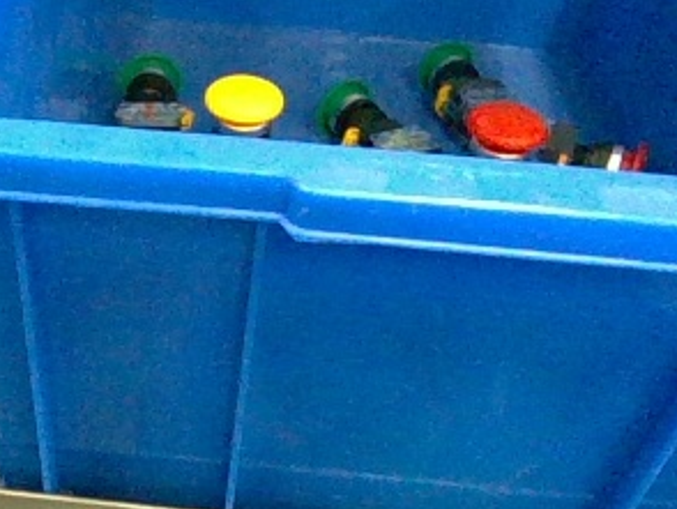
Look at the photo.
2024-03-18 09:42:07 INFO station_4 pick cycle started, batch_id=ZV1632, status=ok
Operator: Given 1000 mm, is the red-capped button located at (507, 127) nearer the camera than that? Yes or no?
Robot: Yes.
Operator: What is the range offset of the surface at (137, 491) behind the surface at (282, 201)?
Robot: 94 mm.
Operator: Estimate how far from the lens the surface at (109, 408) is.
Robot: 295 mm.
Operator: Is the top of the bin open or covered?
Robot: Open
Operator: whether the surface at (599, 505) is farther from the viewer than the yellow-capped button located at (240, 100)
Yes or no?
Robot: No.
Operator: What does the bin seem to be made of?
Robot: It seems to be made of plastic.
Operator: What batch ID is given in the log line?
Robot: ZV1632
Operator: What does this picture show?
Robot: A blue bin seen from the front and slightly above, with several push-button parts with coloured caps lying inside it.
